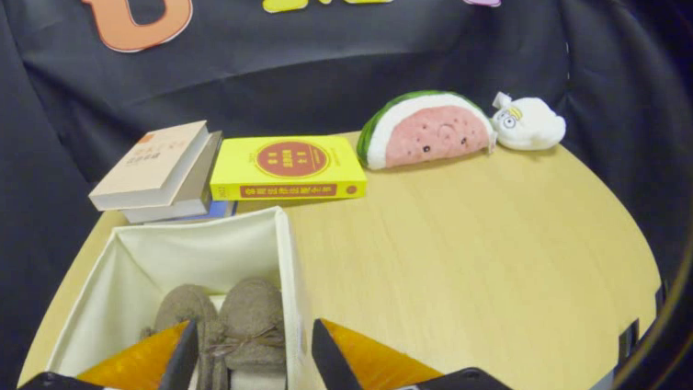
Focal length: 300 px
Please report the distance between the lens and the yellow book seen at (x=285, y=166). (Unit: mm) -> That's 504 mm.
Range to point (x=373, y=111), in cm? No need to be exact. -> I'd say 84 cm.
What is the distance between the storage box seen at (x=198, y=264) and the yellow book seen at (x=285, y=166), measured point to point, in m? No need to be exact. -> Estimated: 0.28 m.
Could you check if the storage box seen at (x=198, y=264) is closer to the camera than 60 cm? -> yes
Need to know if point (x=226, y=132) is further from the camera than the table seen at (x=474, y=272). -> yes
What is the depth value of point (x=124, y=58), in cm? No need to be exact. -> Depth: 56 cm.
